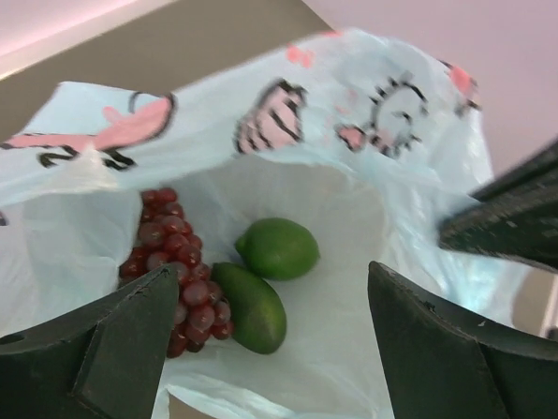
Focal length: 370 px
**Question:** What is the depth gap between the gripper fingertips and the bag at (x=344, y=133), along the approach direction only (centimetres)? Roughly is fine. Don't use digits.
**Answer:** seven centimetres

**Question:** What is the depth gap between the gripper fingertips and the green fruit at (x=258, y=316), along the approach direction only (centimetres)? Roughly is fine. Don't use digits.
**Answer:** six centimetres

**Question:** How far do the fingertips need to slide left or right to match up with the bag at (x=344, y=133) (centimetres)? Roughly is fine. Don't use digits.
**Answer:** four centimetres to the right

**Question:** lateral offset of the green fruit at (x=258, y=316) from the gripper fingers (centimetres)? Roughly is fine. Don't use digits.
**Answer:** one centimetre to the left

